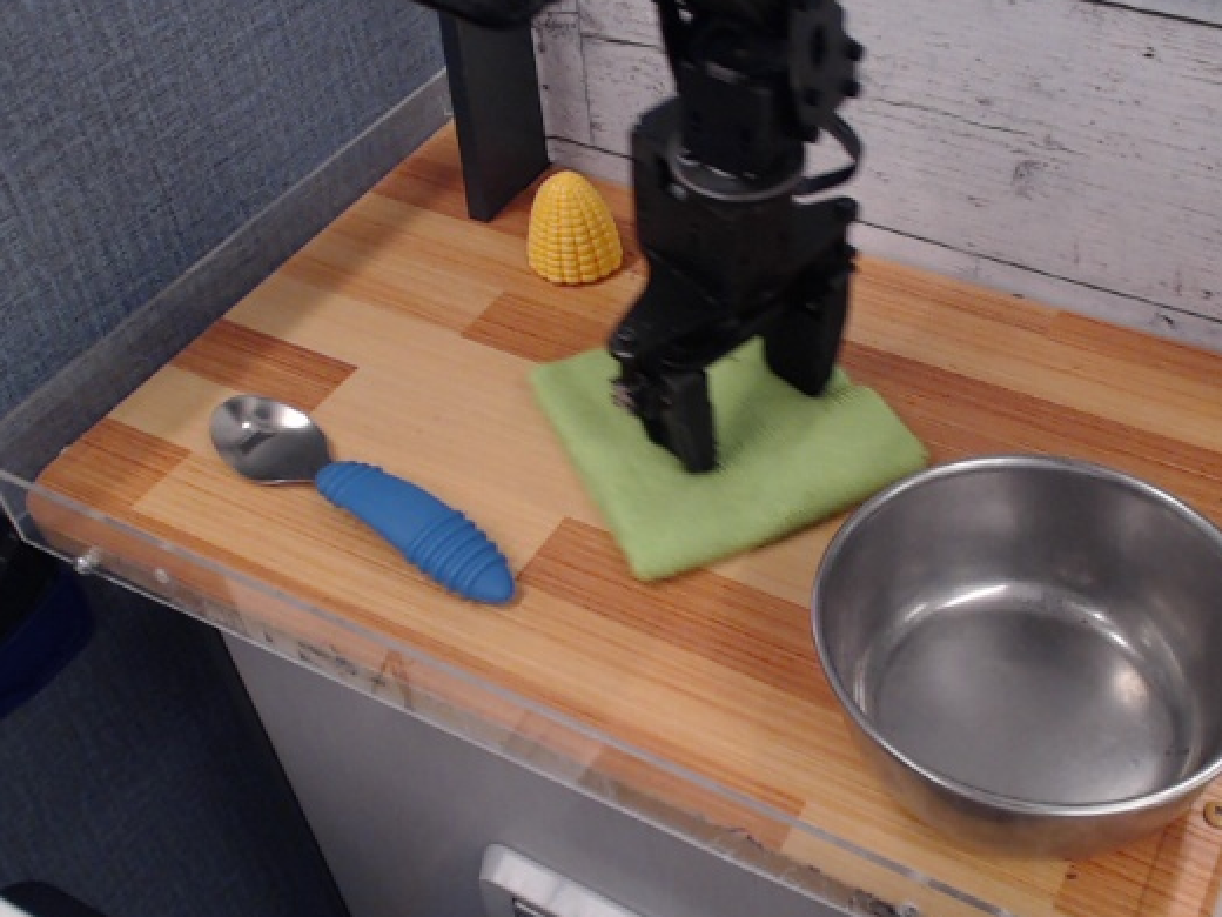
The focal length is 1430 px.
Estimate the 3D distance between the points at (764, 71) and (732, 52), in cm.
1.3
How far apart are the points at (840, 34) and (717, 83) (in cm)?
3.7
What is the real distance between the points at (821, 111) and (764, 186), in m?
0.026
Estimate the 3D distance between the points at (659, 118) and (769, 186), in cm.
4.9
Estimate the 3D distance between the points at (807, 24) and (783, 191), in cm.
5.2
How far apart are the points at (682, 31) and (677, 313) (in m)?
0.083
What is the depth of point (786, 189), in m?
0.410
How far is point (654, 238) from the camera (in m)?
0.452
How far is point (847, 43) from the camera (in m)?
0.400
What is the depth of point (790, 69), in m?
0.377
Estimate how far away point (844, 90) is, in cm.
41.2
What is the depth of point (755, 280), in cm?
44.0
